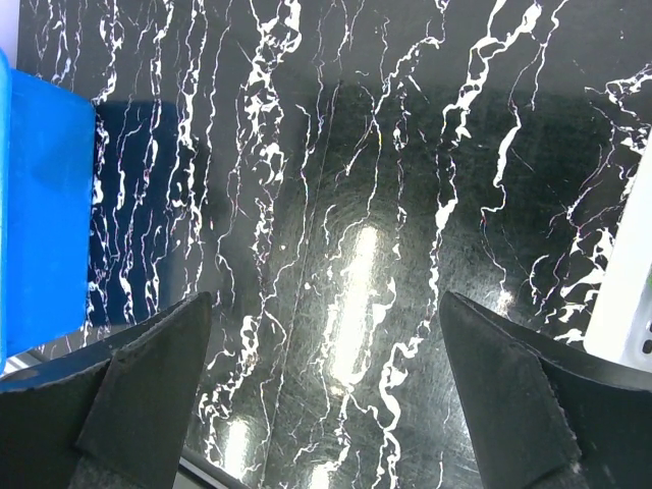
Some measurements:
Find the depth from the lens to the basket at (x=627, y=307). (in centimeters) The depth is 20.2 cm.
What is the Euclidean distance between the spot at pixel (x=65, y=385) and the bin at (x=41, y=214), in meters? Roughly 0.548 m.
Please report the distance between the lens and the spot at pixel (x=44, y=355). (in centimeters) Somewhere near 65.6 cm.
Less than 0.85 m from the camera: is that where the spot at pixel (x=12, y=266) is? Yep
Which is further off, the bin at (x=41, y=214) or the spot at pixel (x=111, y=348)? My answer is the bin at (x=41, y=214).
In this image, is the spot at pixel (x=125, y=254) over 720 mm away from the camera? Nope
